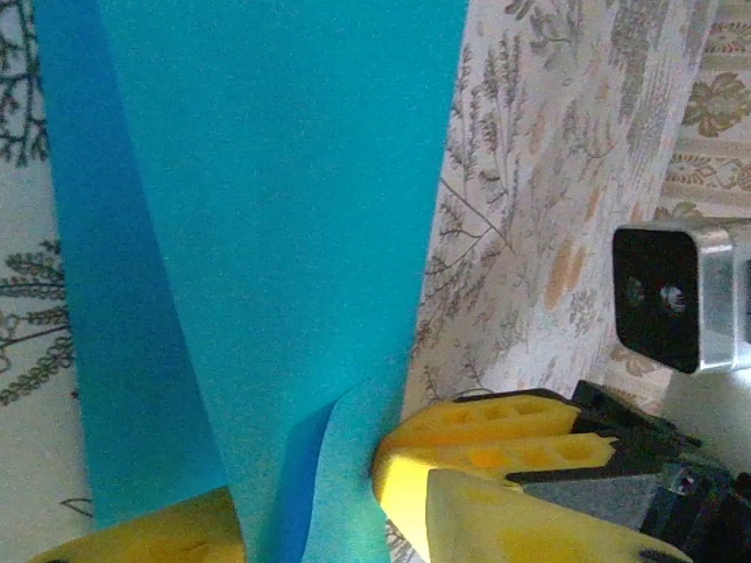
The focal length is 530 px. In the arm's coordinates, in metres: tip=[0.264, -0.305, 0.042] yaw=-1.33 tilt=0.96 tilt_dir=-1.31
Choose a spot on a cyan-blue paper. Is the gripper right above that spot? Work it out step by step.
Cyan-blue paper: pixel (276, 105)
Spot straight below the gripper: (258, 450)
Error right in the picture: about 0.011 m
Error up in the picture: about 0.063 m
Picture right, in the arm's axes = (cos(yaw), sin(yaw)) = (cos(-1.33), sin(-1.33)) = (0.238, -0.971)
Picture up, in the arm's axes = (-sin(yaw), cos(yaw)) = (0.971, 0.238)
Move = error right * picture right + error up * picture up = 0.011 * (0.238, -0.971) + 0.063 * (0.971, 0.238) = (0.064, 0.004) m
New position = tip + move = (0.264, -0.305) + (0.064, 0.004) = (0.328, -0.301) m
Distance to move = sqrt(0.064^2 + 0.004^2) = 0.064 m
Lined up (within 0.02 m)? 0.064 >= 0.02, so no
